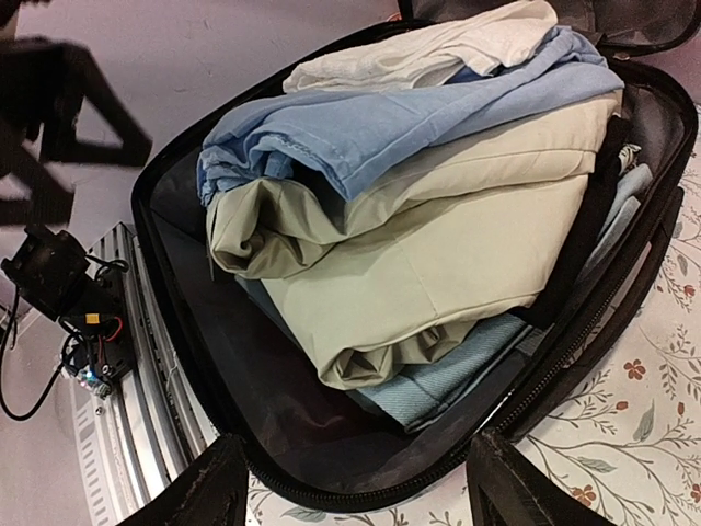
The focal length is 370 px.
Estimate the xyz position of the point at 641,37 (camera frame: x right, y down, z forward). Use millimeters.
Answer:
(318, -246, 273)

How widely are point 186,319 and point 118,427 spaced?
0.210 metres

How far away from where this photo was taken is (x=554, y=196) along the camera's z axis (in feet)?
0.597

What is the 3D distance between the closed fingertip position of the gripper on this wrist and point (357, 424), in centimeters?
11.3

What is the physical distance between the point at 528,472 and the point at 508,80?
7.78 inches

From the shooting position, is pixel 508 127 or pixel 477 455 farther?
pixel 508 127

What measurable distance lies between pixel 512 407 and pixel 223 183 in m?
0.199

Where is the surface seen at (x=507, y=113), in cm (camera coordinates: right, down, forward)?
(8.4, -8.0, 18.0)

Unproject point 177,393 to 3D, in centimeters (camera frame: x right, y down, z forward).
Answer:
(-16.7, 12.7, 31.5)

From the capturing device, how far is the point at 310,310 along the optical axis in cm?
18.5

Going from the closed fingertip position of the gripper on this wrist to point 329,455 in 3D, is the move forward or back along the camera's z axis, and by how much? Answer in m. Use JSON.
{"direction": "forward", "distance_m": 0.073}

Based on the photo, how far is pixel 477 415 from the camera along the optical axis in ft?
0.469

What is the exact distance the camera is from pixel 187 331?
20.2 centimetres

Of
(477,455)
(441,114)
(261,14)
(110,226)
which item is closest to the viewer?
(477,455)

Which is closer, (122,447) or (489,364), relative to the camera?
(489,364)

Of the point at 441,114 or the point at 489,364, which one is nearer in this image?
the point at 441,114

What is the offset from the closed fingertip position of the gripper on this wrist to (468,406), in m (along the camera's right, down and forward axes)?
(0.051, 0.014, 0.063)

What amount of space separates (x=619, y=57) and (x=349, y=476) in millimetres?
408

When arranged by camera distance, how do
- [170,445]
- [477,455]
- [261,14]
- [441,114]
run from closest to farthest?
[477,455] < [441,114] < [170,445] < [261,14]

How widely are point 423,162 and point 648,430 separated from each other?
0.757ft

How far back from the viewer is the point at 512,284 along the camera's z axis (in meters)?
0.158

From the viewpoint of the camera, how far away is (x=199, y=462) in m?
0.074

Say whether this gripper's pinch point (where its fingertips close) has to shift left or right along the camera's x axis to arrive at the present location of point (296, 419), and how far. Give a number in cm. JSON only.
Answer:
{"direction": "left", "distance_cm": 3.1}

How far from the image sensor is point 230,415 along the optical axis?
16.7 centimetres

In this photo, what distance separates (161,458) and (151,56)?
532 millimetres

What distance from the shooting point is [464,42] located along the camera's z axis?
0.680ft

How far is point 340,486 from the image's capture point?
0.140 meters
